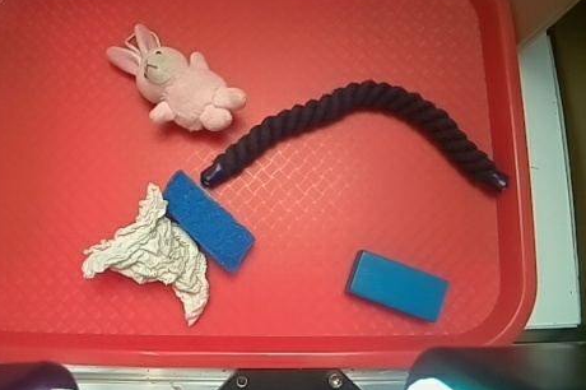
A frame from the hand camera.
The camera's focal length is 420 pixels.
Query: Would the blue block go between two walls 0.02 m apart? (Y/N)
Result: N
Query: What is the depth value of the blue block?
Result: 0.278 m
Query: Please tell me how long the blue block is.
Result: 0.067 m
